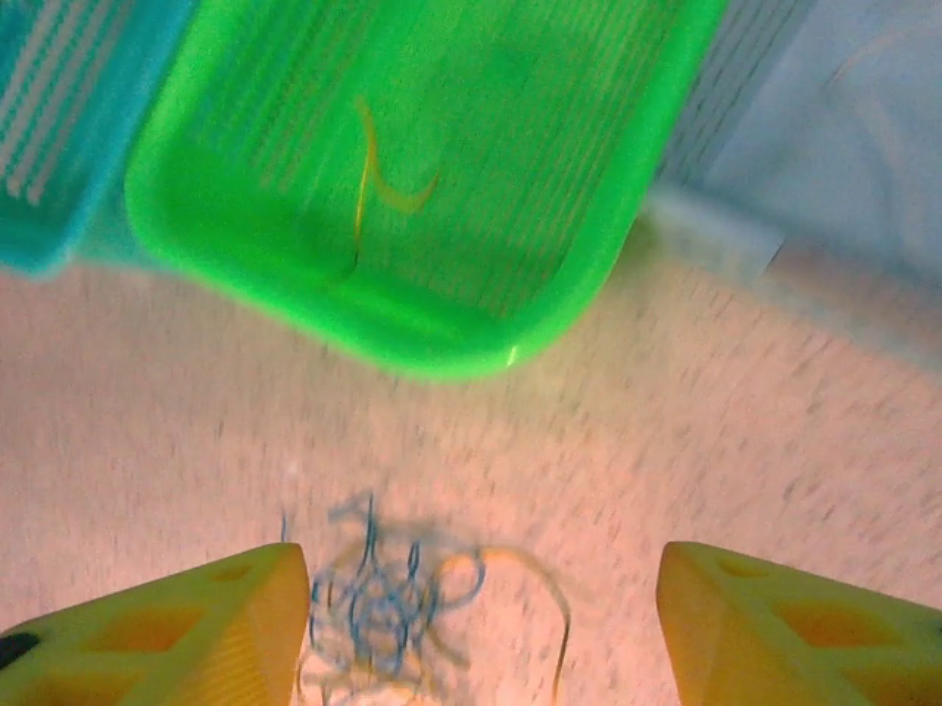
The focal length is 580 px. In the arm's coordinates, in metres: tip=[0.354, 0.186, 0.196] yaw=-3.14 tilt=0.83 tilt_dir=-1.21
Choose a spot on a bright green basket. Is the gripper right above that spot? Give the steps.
Bright green basket: pixel (535, 109)
Going straight down, the gripper lands at: (626, 549)
Offset right in the image ~ -0.029 m
Offset up in the image ~ 0.236 m
Image right, in the arm's axes = (cos(yaw), sin(yaw)) = (cos(-3.14), sin(-3.14)) = (-1.000, -0.002)
Image up, in the arm's axes = (-sin(yaw), cos(yaw)) = (0.002, -1.000)
Move = offset right * image right + offset up * image up = -0.029 * (-1.000, -0.002) + 0.236 * (0.002, -1.000) = (0.029, -0.236) m
New position = tip + move = (0.354, 0.186) + (0.029, -0.236) = (0.383, -0.050) m
Distance to move = sqrt(0.029**2 + (-0.236)**2) = 0.238 m
Lined up (within 0.02 m)? 0.238 >= 0.02, so no
